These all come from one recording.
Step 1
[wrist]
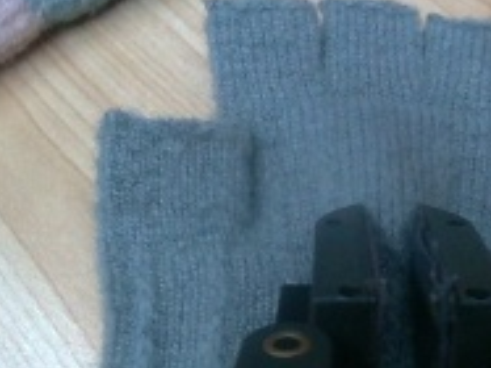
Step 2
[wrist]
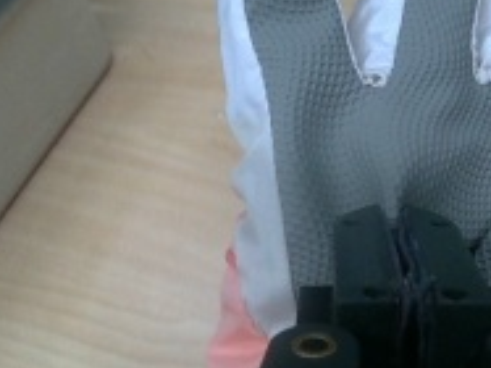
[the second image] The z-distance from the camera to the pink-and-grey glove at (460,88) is 5.0 in.
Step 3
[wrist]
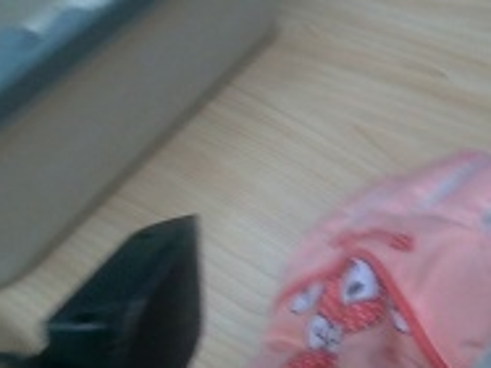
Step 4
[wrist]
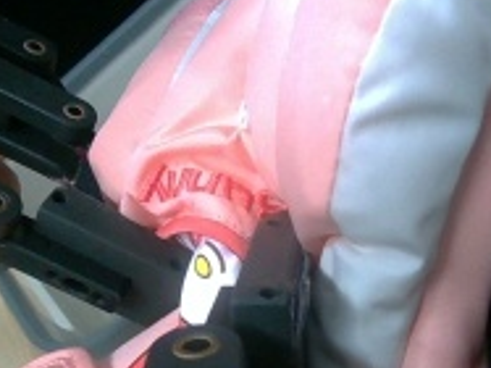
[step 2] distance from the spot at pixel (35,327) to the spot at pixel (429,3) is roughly 8.4 in
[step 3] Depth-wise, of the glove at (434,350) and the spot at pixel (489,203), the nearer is the glove at (434,350).
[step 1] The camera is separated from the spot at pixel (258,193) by 4.1 in.
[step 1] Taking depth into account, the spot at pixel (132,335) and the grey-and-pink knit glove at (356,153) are 2.0 in apart.
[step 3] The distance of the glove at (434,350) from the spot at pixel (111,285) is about 3.5 in.
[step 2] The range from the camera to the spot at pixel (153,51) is 14.5 in.
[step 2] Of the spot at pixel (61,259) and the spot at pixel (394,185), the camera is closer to the spot at pixel (394,185).
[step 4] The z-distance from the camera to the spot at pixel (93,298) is 5.0 in.
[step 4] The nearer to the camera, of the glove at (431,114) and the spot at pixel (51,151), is the glove at (431,114).
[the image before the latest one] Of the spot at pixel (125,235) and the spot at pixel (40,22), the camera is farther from the spot at pixel (40,22).
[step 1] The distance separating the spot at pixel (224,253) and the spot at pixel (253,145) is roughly 0.9 in.
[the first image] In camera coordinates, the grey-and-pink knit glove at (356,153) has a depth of 4.0 in.
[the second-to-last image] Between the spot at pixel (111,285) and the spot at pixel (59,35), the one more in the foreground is the spot at pixel (111,285).
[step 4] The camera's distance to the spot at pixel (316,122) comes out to 2.9 in.
